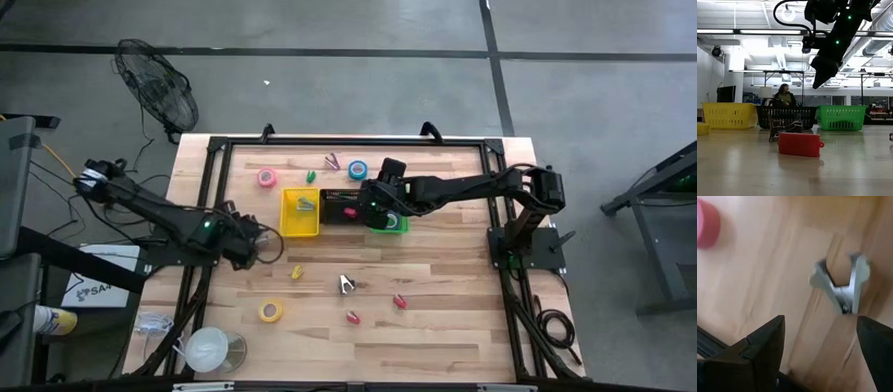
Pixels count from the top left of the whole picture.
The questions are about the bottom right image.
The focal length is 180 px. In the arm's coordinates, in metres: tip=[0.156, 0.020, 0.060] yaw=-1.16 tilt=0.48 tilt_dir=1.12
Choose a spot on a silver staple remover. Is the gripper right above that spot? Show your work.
Silver staple remover: pixel (841, 285)
Where the gripper would land: (838, 314)
Offset right in the image ≈ 0.003 m
Offset up in the image ≈ 0.029 m
Image right, in the arm's axes = (cos(yaw), sin(yaw)) = (cos(-1.16), sin(-1.16)) = (0.399, -0.917)
Image up, in the arm's axes = (-sin(yaw), cos(yaw)) = (0.917, 0.399)
Move = offset right × image right + offset up × image up = 0.003 × (0.399, -0.917) + 0.029 × (0.917, 0.399) = (0.028, 0.009) m
Target = tip + move = (0.156, 0.020) + (0.028, 0.009) = (0.184, 0.029) m
Length of the move = √(0.028² + 0.009²) = 0.029 m
Lined up (within 0.02 m)? 0.029 ≥ 0.02, so no
